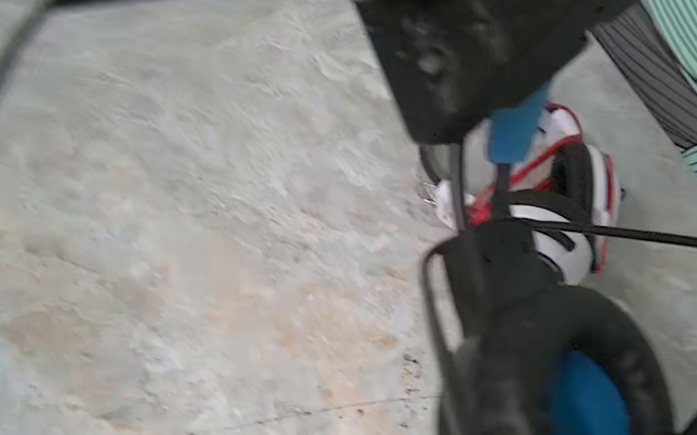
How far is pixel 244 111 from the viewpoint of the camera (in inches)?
23.19

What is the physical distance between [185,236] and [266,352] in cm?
11.2

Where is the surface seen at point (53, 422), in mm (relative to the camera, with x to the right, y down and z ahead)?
(-184, 130, 449)

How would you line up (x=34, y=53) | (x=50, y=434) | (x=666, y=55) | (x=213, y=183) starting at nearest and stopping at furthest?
(x=50, y=434)
(x=213, y=183)
(x=34, y=53)
(x=666, y=55)

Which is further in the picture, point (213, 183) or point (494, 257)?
point (213, 183)

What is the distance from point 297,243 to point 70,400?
18.5 centimetres

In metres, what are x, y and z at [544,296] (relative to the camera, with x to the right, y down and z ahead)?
(0.073, 0.028, 0.206)

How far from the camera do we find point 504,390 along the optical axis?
0.582ft

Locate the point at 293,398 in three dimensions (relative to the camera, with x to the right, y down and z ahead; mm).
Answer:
(-37, 131, 463)

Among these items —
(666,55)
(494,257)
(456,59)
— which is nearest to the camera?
(456,59)

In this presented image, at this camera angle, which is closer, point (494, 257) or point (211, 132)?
point (494, 257)

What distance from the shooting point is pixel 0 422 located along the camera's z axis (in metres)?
0.448

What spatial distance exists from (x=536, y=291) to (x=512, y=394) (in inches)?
1.98

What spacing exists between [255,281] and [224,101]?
6.70 inches

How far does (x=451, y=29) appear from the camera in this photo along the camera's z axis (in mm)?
133

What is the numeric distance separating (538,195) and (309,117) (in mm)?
237

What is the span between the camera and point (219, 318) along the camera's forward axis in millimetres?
491

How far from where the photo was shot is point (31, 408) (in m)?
0.454

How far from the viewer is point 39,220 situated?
0.521 metres

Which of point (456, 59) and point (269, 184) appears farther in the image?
point (269, 184)

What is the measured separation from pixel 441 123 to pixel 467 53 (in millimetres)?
18

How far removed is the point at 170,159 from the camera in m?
0.557

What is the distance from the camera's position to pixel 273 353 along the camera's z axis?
48.0cm
